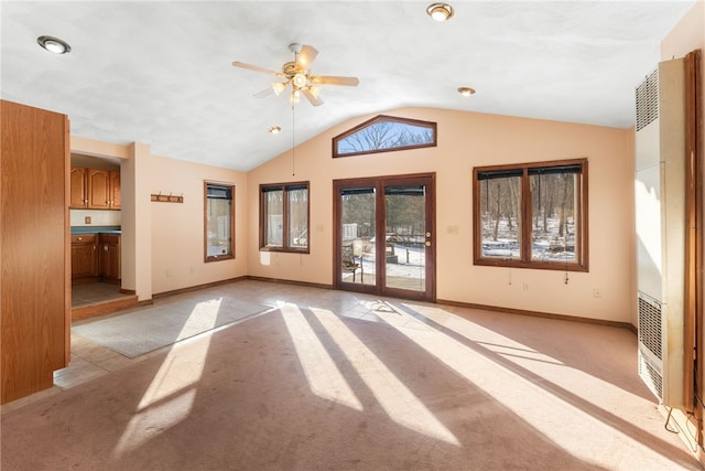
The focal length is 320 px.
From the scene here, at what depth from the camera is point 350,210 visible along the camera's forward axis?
6219 millimetres

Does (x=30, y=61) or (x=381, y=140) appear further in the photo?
(x=381, y=140)

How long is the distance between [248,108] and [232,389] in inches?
152

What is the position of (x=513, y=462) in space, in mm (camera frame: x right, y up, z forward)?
(907, -1276, 1825)

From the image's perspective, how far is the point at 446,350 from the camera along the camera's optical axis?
3.43m

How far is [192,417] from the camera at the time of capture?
7.35 feet

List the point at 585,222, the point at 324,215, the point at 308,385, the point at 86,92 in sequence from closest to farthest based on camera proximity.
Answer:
1. the point at 308,385
2. the point at 86,92
3. the point at 585,222
4. the point at 324,215

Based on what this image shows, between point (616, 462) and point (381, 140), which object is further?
point (381, 140)

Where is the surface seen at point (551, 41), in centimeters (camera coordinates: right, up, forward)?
(156, 152, 255)

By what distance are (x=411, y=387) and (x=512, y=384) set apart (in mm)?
859

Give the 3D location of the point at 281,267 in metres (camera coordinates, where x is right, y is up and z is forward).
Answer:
(-1.54, -0.69, 7.04)

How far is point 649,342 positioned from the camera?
7.43ft

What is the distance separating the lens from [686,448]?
6.43 ft

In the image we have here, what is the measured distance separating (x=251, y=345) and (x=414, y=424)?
202 centimetres

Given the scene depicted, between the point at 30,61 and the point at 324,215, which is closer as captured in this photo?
the point at 30,61

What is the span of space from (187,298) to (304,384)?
3851 millimetres

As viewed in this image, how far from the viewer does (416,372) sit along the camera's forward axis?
294 centimetres

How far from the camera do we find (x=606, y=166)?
4.22 metres

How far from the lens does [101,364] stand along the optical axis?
3055mm

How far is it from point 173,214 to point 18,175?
3.48m

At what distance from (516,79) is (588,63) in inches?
28.6

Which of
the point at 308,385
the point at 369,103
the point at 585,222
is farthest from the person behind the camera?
the point at 369,103

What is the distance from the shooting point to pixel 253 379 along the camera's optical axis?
9.11 ft
